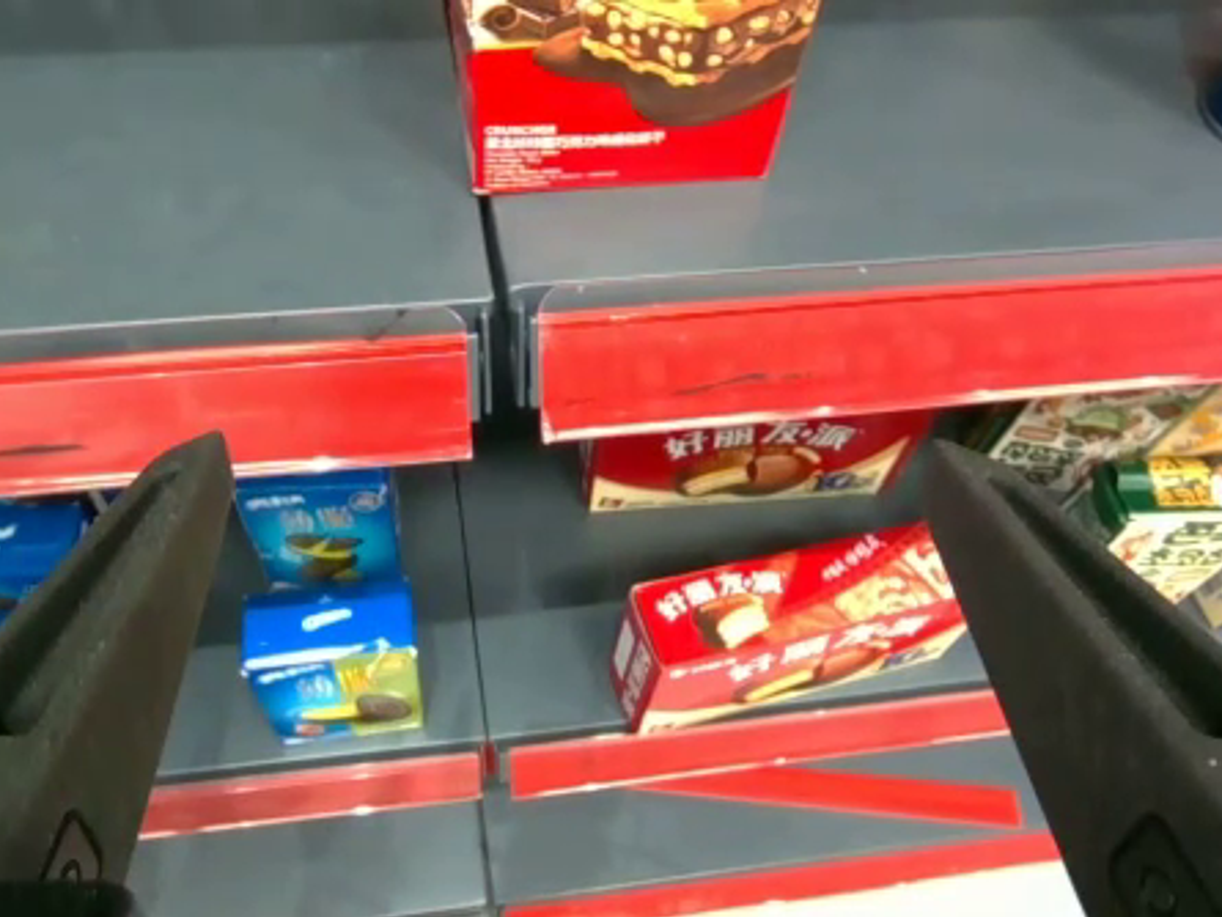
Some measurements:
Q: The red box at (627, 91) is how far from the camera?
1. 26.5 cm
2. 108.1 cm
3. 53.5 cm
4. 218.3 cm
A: 1
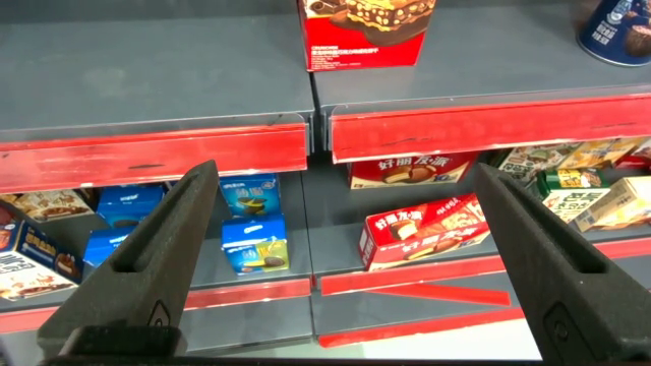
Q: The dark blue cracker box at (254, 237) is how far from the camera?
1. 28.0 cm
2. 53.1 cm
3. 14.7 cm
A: 2
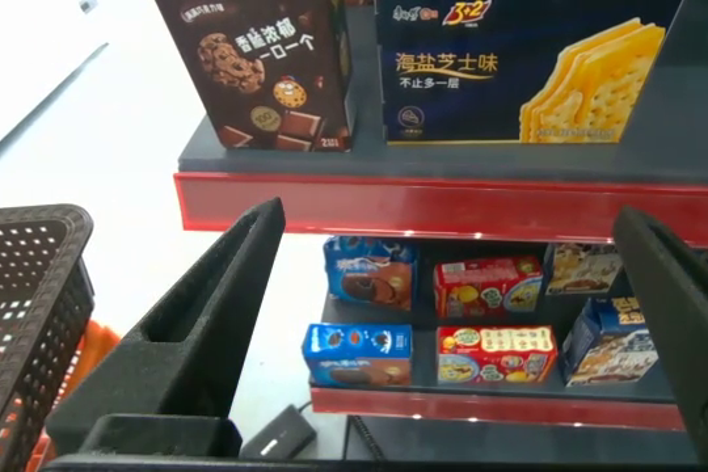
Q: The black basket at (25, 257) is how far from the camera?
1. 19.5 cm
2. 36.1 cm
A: 2
